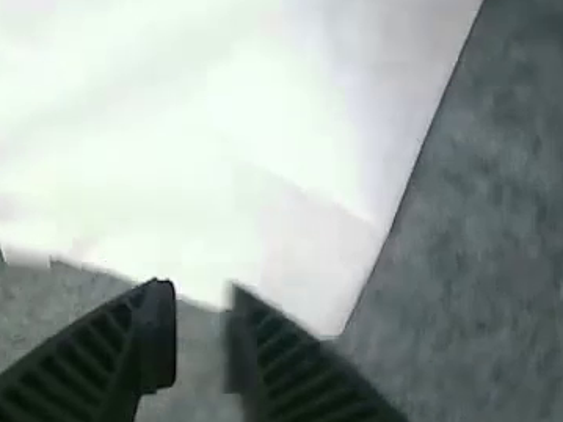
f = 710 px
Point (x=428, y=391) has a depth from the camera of 26 cm.
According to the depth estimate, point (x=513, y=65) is 22 cm from the camera.
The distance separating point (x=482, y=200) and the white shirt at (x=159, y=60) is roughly 11 cm.
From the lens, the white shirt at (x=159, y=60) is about 21 cm away.
